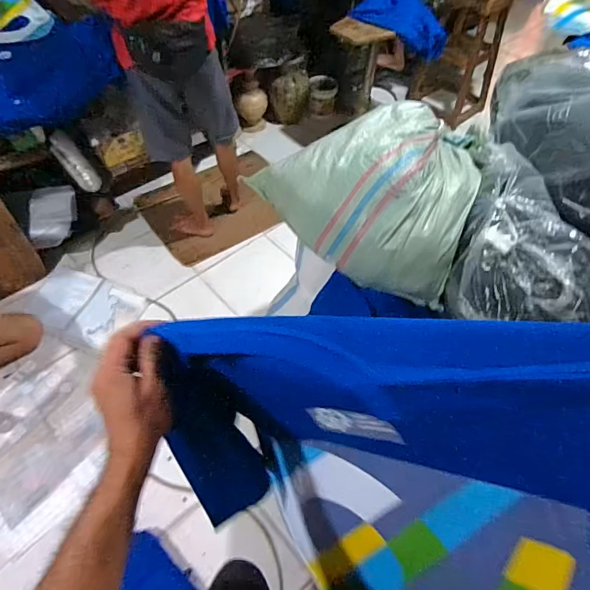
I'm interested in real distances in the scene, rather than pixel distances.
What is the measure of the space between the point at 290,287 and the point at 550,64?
3.729 feet

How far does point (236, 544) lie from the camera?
1.26m

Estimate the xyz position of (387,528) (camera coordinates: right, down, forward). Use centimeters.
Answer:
(11.4, 28.9, 50.5)

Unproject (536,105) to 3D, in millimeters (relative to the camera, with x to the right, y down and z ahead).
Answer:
(726, -572, 1230)

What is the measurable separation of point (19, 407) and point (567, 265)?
5.964 ft

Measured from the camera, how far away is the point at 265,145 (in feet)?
9.06

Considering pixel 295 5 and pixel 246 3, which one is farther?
pixel 295 5

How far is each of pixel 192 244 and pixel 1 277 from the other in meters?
0.81

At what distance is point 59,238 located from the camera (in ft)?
6.05

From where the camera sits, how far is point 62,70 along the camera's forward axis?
5.380 ft

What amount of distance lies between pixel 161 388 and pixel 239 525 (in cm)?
108.4

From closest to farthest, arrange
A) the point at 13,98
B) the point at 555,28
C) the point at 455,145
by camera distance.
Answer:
1. the point at 455,145
2. the point at 13,98
3. the point at 555,28

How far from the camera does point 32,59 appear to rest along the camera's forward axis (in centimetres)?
153.6

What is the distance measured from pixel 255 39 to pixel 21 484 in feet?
7.61

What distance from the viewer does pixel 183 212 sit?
2.13 meters

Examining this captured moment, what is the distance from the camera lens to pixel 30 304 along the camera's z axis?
5.628 ft

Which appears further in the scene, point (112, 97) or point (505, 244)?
point (112, 97)

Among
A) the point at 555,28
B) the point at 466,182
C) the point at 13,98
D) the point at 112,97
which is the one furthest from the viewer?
the point at 555,28

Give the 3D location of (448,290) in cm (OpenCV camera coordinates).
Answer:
(39.5, -1.1, 105.0)

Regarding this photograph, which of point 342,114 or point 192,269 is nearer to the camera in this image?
point 192,269

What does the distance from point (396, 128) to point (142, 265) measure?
1.33 m

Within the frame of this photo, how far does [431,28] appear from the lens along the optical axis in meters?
2.06

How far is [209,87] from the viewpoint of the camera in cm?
150.6
